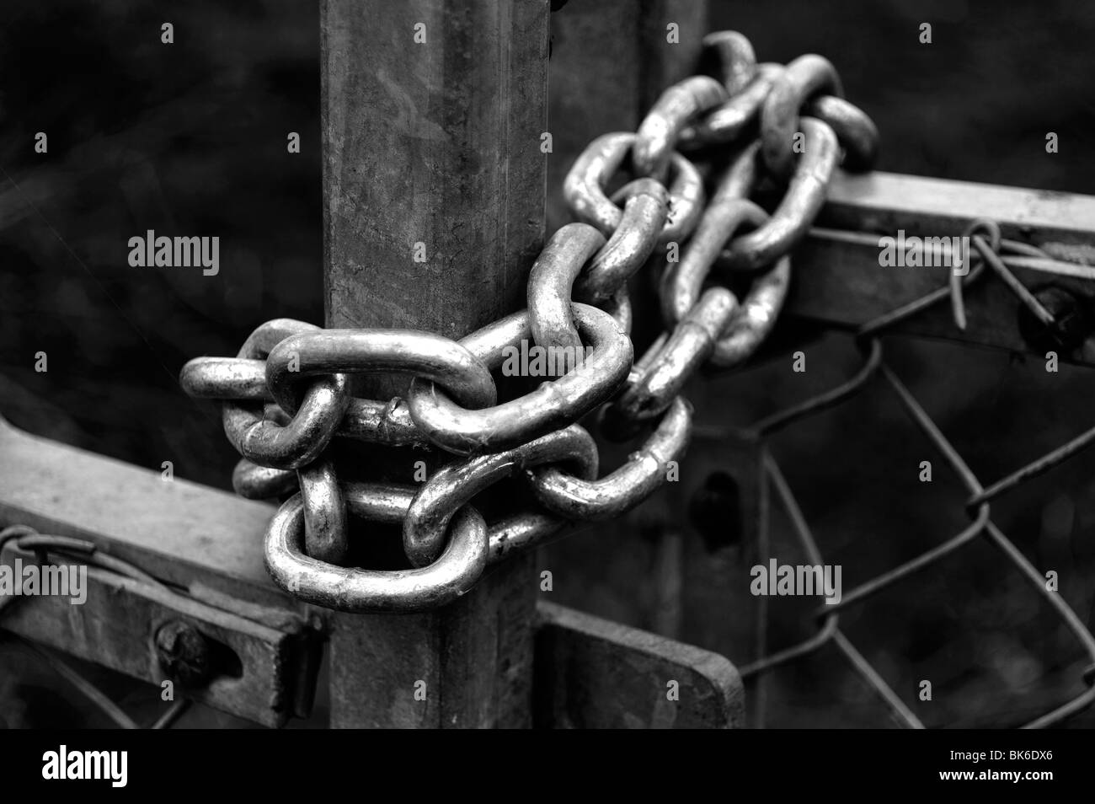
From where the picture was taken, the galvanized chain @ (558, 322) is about 52.9cm away.
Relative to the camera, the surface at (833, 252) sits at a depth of 70.5cm.
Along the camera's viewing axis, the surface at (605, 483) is 54.3cm out.
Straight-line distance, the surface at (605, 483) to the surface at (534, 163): 9.0cm.
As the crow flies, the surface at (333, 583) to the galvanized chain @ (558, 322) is 9.0cm.
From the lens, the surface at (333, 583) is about 51.5cm away.
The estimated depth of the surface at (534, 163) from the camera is 55.3cm.
